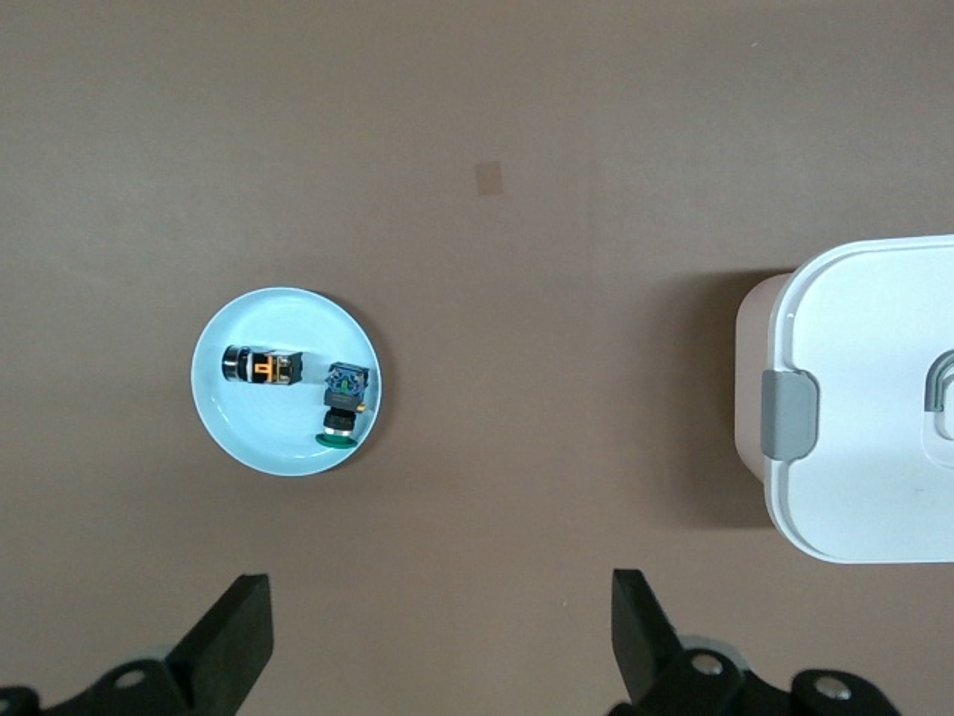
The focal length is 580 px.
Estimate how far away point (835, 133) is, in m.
0.52
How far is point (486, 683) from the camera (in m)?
0.61
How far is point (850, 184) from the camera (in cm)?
52.9
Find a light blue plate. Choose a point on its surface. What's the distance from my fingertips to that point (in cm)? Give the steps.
Where the fingertips would meet: pixel (445, 583), depth ~ 16.4 cm
Light blue plate: pixel (266, 425), depth ~ 58.0 cm
Ahead = object depth - fingertip depth = 58.0 - 16.4 = 41.6 cm
Right of the fingertips ~ -20.7 cm
Down from the fingertips ~ 0.0 cm
Total distance = sqrt(ahead**2 + right**2 + down**2) = sqrt(41.6**2 + (-20.7)**2 + 0.0**2) = 46.5 cm
